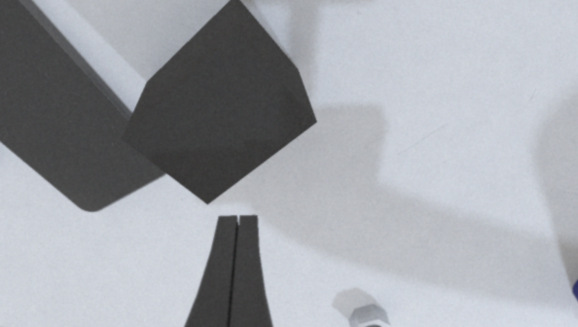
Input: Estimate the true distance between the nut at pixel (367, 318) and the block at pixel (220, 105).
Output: ~10.7 in
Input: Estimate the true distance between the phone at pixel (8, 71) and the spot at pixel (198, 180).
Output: ~4.7 in
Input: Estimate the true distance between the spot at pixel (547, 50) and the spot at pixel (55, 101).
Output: ~11.2 in
